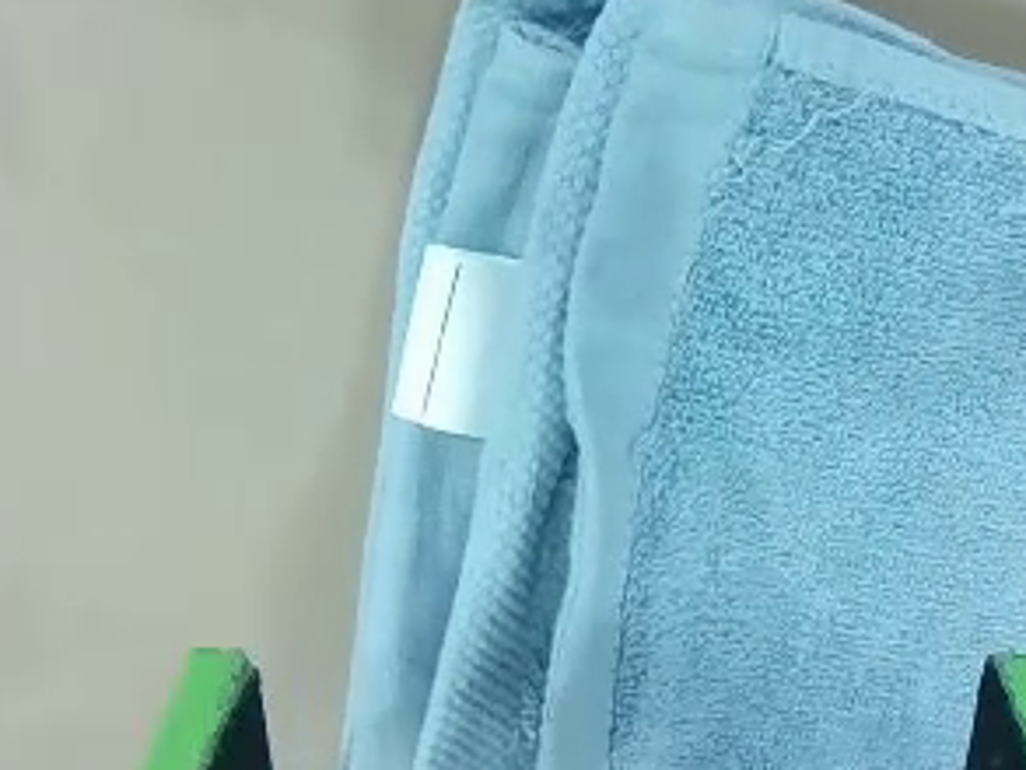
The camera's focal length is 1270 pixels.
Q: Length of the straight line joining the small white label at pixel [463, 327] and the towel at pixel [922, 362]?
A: 7.5 cm.
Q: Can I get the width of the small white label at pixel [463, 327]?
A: 1.7 cm.
